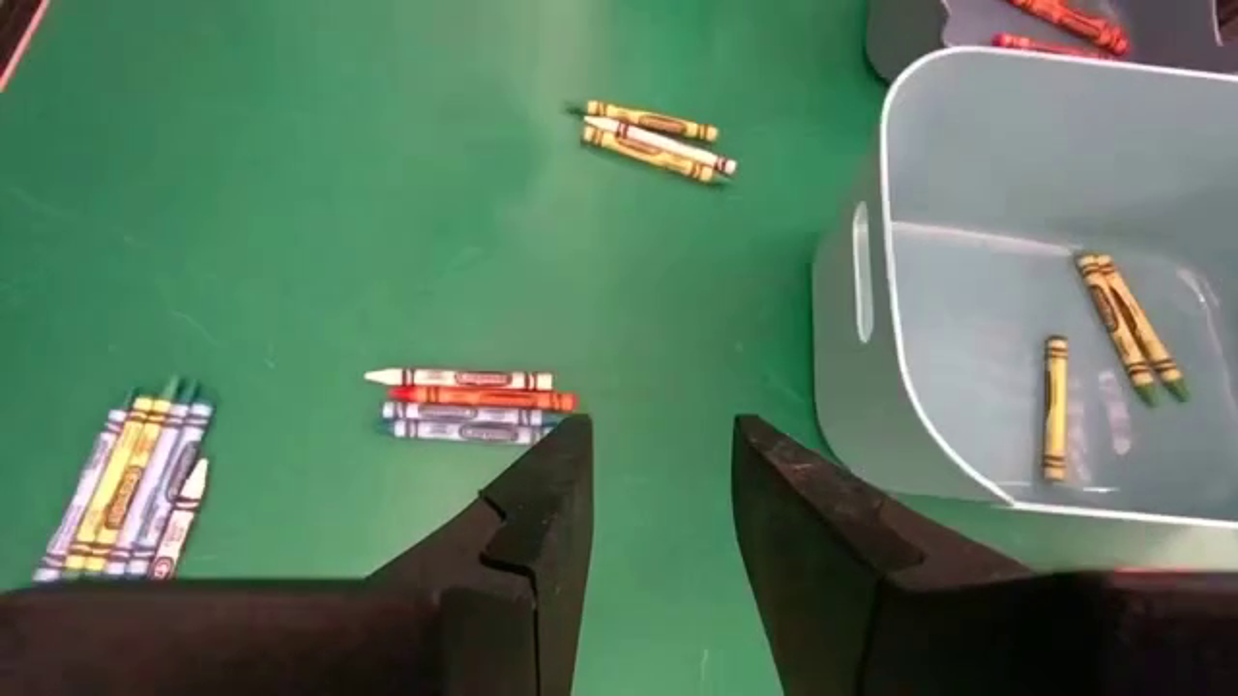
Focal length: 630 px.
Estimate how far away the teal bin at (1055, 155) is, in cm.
30.1
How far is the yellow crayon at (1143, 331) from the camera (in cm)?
33.4
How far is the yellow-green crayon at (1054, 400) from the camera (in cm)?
34.4
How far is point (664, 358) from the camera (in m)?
0.33
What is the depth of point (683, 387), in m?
0.33
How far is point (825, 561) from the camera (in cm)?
7.1
